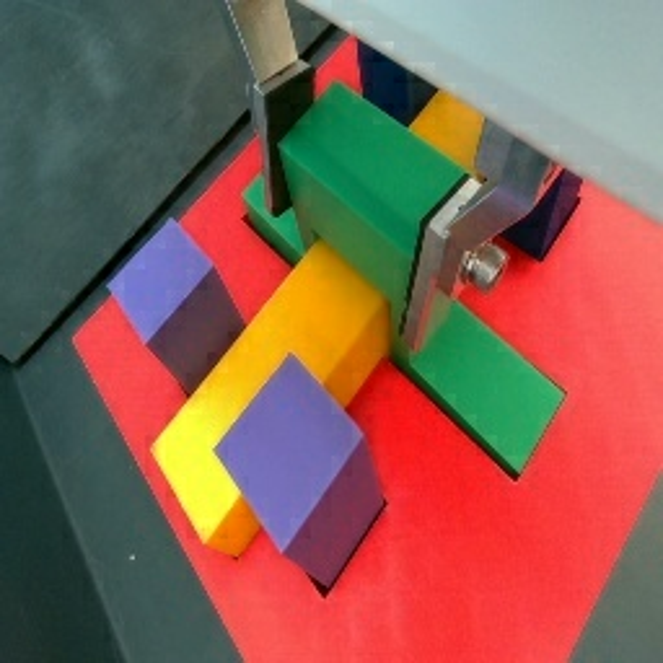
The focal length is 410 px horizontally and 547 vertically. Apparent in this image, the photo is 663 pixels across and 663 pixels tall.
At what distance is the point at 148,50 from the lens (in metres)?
0.311

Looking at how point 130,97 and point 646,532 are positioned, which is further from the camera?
point 130,97

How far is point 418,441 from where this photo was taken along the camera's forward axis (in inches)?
6.17

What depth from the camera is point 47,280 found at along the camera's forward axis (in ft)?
0.967

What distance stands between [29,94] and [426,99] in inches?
10.92

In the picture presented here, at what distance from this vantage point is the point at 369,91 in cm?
19.6

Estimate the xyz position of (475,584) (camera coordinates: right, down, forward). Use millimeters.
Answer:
(50, 62, 134)

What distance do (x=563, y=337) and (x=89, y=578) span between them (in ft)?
0.819

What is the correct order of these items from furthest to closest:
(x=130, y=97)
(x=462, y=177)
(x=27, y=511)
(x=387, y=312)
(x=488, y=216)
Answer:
(x=130, y=97) > (x=27, y=511) > (x=387, y=312) > (x=462, y=177) > (x=488, y=216)

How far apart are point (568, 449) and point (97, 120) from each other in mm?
338

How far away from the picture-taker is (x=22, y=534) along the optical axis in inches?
8.23

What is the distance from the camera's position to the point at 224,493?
136mm

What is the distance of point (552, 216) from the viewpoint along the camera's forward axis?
0.515 ft

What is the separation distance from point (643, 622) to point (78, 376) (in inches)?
12.85

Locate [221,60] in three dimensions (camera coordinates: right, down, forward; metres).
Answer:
(-0.084, -0.169, 0.332)

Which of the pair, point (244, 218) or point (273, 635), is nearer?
point (273, 635)

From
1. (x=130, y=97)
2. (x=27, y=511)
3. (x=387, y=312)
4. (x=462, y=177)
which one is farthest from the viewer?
(x=130, y=97)

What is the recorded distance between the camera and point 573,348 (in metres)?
0.157

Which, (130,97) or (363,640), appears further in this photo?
(130,97)

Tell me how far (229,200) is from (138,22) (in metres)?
0.169

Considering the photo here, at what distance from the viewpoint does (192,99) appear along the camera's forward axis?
1.069 ft

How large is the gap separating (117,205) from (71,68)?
0.256 feet

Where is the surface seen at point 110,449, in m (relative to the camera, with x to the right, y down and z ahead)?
(-0.132, 0.053, 0.249)
